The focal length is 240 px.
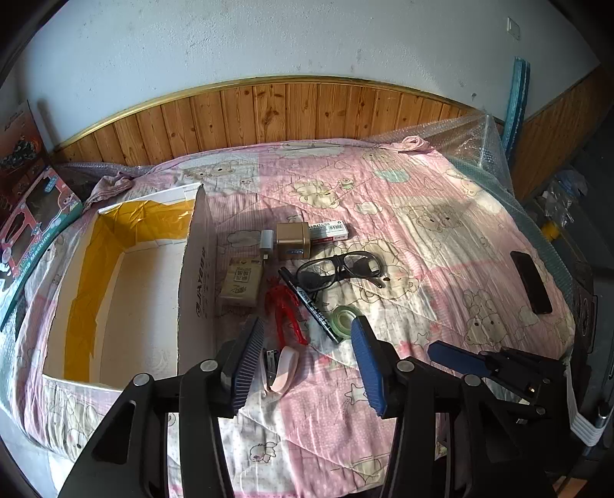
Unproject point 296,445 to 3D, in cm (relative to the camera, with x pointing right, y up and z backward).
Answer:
(-1.2, -21.7, -21.3)

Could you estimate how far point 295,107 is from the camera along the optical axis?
0.590m

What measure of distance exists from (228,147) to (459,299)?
72.3cm

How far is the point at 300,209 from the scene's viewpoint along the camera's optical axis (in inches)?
18.72

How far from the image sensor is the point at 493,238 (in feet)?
1.482

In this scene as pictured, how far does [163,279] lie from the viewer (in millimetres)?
356

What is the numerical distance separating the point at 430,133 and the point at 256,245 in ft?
2.431

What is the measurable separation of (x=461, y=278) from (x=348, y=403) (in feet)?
0.996

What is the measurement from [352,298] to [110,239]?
0.463 metres

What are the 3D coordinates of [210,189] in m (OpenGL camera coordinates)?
(-0.238, 0.174, -0.527)

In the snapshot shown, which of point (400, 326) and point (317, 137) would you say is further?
point (317, 137)

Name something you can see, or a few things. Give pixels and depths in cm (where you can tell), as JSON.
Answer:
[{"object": "open cardboard box", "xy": [197, 268], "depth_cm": 27.7}, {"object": "tan packet", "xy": [240, 284], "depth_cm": 33.1}, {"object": "black marker", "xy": [311, 304], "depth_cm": 31.9}, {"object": "tape roll", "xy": [346, 318]}, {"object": "pink quilt", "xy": [441, 229], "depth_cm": 45.8}, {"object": "stapler", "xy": [281, 367], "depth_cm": 25.6}]

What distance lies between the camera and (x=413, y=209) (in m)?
0.499

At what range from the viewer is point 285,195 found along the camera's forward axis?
0.509 metres

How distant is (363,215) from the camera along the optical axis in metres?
0.470

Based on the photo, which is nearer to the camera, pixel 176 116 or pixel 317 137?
pixel 176 116

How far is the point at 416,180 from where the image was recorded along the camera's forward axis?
586 millimetres

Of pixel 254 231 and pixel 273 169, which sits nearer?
pixel 254 231
